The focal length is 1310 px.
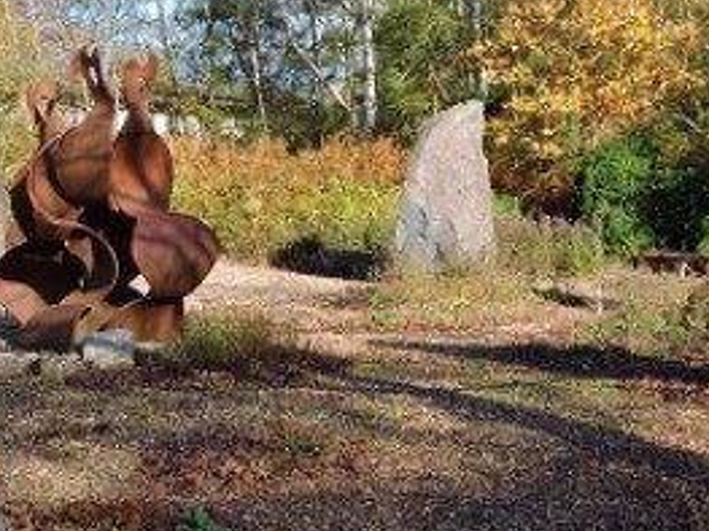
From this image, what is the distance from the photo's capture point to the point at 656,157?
17849 mm

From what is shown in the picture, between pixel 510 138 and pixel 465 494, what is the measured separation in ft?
52.0

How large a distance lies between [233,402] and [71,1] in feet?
108

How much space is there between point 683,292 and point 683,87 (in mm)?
10490

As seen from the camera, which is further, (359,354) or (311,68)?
(311,68)

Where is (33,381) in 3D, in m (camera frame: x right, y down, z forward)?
(-1.92, 0.69, 8.10)

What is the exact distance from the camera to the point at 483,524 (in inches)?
190

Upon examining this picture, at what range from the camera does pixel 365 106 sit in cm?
3121

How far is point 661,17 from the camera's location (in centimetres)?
2140

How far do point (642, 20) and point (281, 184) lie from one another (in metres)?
6.51

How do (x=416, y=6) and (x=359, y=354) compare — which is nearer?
(x=359, y=354)

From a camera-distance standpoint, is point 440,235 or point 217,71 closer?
point 440,235

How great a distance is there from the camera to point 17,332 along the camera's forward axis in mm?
9270

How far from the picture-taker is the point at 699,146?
18256 millimetres

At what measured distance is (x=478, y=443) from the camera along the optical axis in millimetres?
6196

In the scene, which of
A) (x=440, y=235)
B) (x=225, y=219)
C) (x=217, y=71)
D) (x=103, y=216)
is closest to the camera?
(x=103, y=216)

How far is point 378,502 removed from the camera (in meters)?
5.16

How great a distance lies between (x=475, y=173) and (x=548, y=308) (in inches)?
126

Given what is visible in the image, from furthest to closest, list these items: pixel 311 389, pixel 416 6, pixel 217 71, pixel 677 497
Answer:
pixel 217 71 > pixel 416 6 > pixel 311 389 > pixel 677 497

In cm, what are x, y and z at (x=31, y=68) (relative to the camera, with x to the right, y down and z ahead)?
(-581, -356, 2383)

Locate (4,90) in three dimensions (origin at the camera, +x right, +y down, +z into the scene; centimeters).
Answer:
(-452, -228, 1715)

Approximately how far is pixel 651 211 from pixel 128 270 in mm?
9113

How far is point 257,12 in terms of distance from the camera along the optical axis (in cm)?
3452
